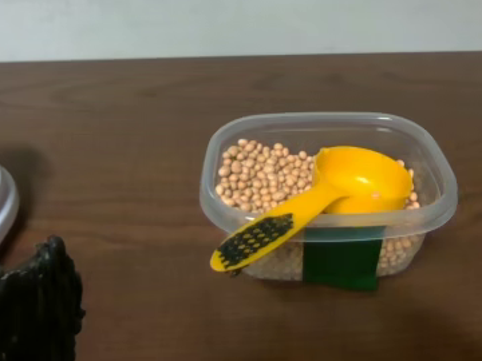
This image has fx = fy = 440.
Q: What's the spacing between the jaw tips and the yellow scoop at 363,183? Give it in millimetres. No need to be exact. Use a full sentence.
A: The Euclidean distance from the gripper fingertips to the yellow scoop at 363,183 is 181 millimeters.
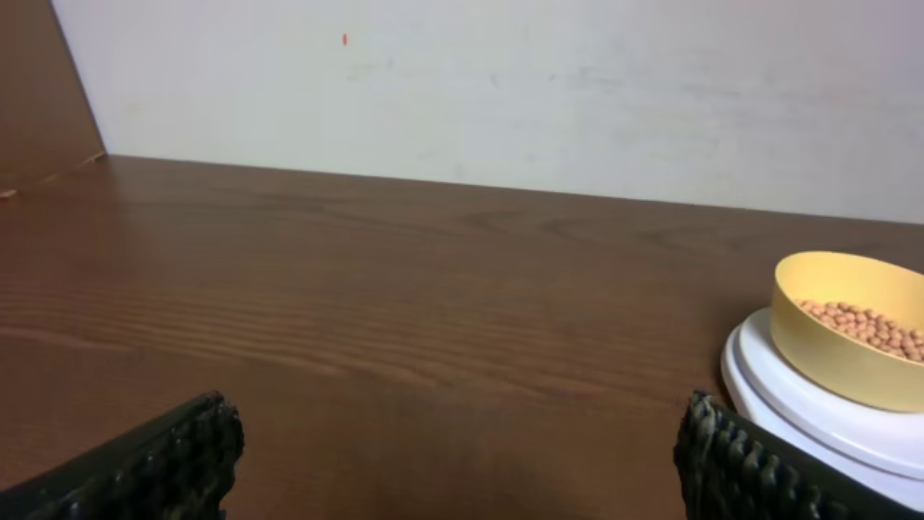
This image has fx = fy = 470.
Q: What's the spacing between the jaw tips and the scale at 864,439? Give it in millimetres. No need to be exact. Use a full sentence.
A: The Euclidean distance from the gripper fingertips to the scale at 864,439 is 275 millimeters.
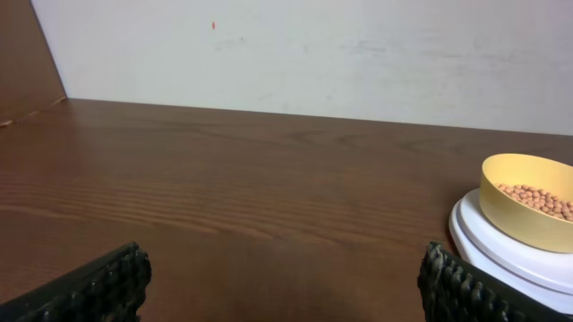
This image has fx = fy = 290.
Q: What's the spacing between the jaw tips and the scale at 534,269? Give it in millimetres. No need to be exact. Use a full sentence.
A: The Euclidean distance from the gripper fingertips to the scale at 534,269 is 273 millimeters.
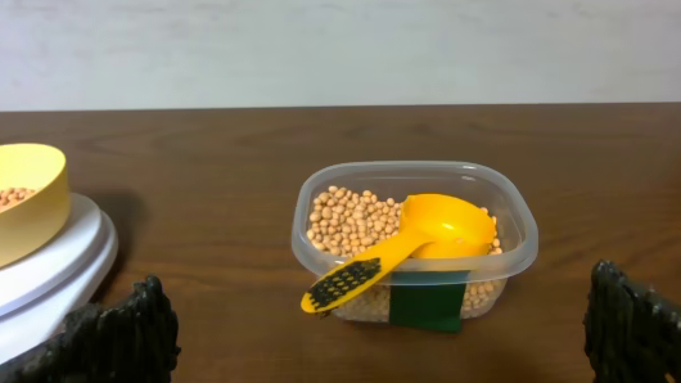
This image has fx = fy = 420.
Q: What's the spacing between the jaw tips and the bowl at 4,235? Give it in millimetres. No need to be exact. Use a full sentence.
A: The Euclidean distance from the gripper fingertips to the bowl at 4,235 is 286 millimeters.
